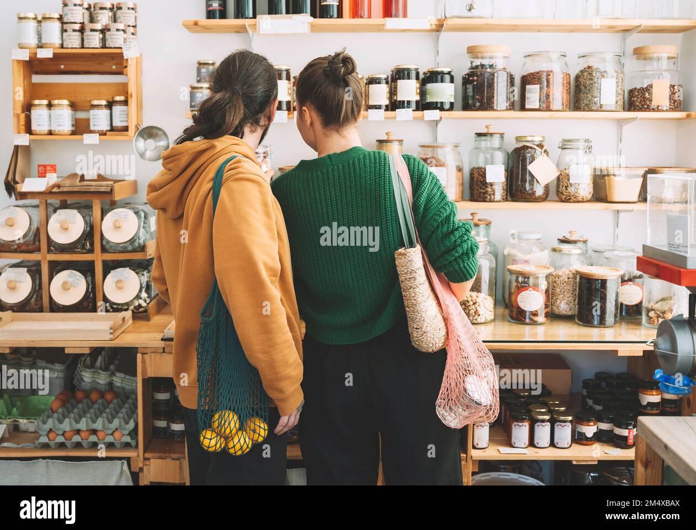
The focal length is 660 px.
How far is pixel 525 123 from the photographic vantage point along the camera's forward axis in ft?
8.63

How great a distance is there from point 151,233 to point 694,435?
1.97 meters

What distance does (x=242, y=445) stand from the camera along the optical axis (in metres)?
1.34

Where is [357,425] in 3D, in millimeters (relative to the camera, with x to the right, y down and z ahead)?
(22, 371, 1524)

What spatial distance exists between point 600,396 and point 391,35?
157 centimetres

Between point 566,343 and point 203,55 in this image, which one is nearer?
point 566,343

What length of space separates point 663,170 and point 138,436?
6.96ft

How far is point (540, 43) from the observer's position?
258cm

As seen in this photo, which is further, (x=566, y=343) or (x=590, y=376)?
(x=590, y=376)

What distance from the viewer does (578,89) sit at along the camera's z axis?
2457 mm

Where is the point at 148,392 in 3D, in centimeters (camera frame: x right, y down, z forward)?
(-69, 44, 228)

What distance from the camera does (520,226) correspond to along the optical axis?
2685mm

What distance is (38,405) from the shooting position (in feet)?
7.76

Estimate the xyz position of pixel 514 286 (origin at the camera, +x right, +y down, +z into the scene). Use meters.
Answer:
(0.59, 0.08, 2.34)

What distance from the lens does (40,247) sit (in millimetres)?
2378

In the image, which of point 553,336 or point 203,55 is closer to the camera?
point 553,336

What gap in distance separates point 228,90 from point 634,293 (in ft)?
5.57

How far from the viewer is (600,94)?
242 centimetres

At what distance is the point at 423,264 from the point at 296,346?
0.33 m

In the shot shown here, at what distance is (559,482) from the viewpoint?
2538 millimetres

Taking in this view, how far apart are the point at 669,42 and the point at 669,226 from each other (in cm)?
174
